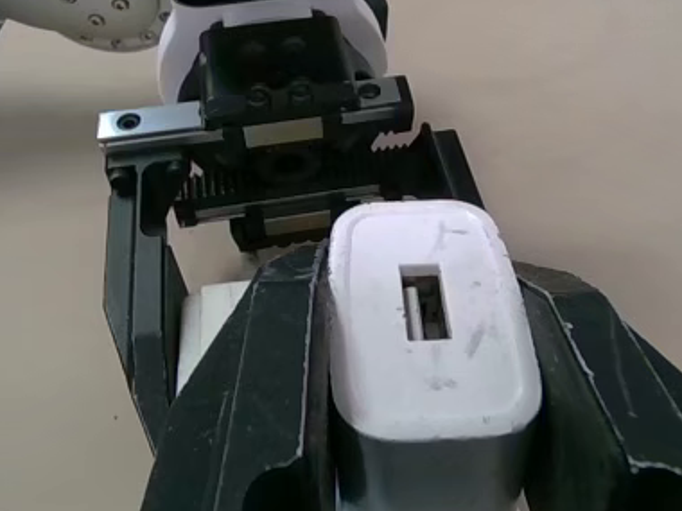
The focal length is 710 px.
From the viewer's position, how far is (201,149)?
6.78 inches

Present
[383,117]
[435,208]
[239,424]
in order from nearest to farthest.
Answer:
[239,424] < [435,208] < [383,117]

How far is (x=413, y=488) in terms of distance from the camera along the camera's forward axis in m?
0.076

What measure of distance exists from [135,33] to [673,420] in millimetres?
236

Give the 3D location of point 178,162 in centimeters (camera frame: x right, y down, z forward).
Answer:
(-3.9, -2.2, 16.9)

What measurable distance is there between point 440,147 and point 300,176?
0.039 meters

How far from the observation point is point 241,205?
0.188 m

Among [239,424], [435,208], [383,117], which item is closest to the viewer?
[239,424]

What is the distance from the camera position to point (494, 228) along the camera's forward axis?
8.8 cm

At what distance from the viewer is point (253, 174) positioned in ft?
0.612

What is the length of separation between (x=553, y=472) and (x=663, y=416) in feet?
0.045

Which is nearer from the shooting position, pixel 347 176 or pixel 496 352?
pixel 496 352

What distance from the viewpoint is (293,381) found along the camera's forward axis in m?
0.066

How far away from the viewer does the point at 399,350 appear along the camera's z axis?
7.7cm

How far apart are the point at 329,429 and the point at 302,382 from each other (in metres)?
0.012

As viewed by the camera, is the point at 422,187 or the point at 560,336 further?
the point at 422,187

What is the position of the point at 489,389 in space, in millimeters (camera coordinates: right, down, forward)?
(15, 14, 73)

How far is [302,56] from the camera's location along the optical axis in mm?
172

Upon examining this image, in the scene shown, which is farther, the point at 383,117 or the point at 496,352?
the point at 383,117

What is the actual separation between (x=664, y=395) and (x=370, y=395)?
0.028 m

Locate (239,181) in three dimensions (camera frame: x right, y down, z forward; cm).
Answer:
(-2.7, -2.0, 18.8)

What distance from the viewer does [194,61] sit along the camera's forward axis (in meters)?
0.191
